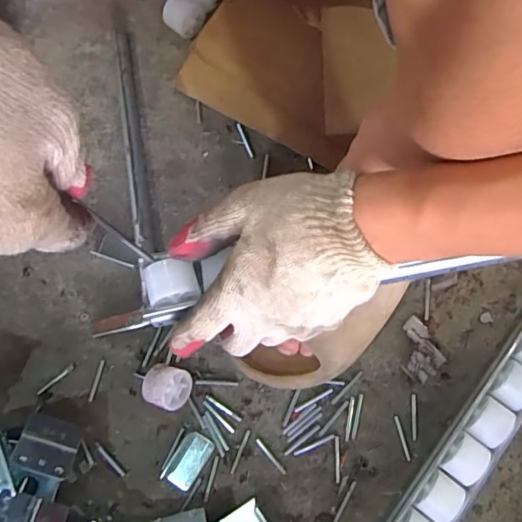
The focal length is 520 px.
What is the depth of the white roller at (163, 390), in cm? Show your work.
Opposite edges: (142, 379), (191, 393)
True size ~ 4.3 cm
Size in pixels = sqrt((191 - 142)**2 + (393 - 379)**2) = 51 px
Depth = focal length * true size / size in pixels = 520 * 4.3 / 51 = 43.8 cm
